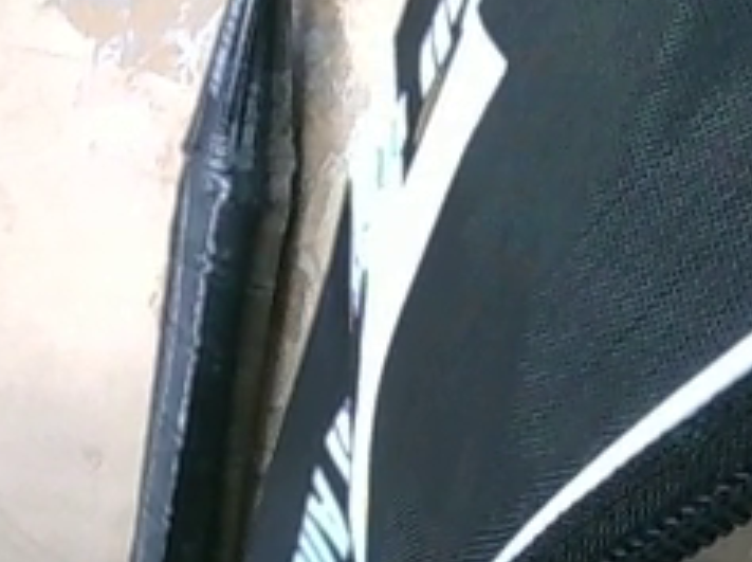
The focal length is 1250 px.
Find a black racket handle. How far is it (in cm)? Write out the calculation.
Pixel: (236, 195)
Edges: (160, 338), (267, 353)
Size in the image = √((267 − 160)² + (353 − 338)²) = 108 px
Real size ≈ 2.5 cm
Distance from the camera = focal length × real size / size in the image = 1250 × 2.5 / 108 = 28.9 cm
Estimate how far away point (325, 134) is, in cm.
28.0
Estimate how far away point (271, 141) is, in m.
0.274
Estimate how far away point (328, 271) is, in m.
0.280
